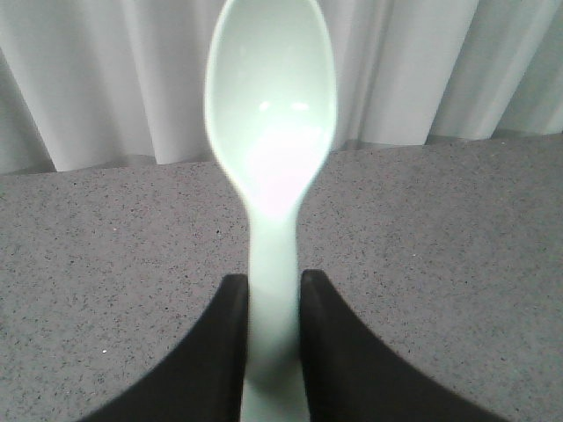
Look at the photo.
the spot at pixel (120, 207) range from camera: 61.1 centimetres
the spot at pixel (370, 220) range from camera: 60.7 centimetres
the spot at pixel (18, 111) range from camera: 63.6 centimetres
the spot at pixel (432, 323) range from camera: 50.7 centimetres
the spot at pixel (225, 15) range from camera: 11.9 centimetres
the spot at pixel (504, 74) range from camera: 64.2 centimetres
